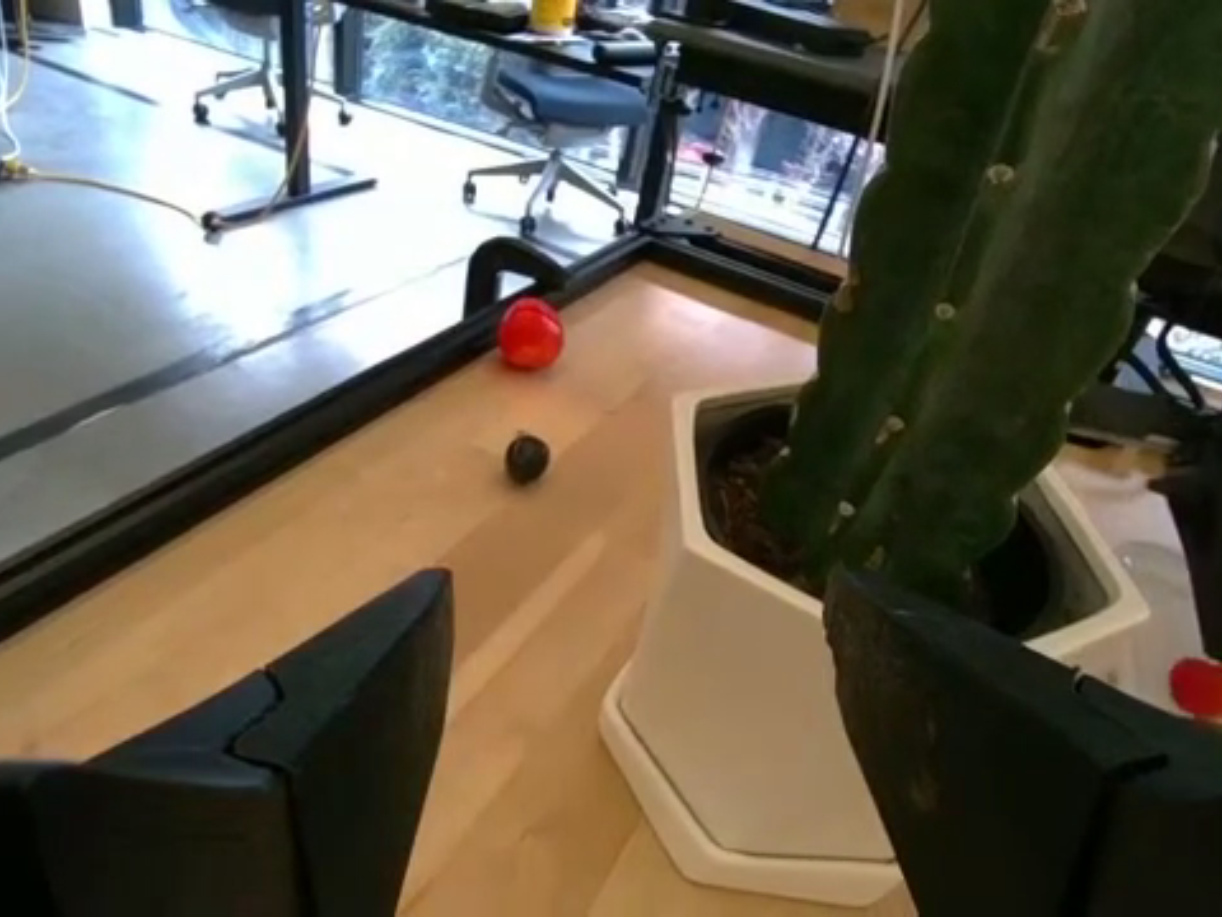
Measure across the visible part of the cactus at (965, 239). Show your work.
Real size ≈ 6.7 cm
Edge pixels: (869, 186), (1123, 327)
Size in the image = √((1123 - 869)² + (327 - 186)²) = 291 px
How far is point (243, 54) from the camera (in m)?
3.276
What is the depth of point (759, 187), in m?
3.002
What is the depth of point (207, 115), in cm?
297.9
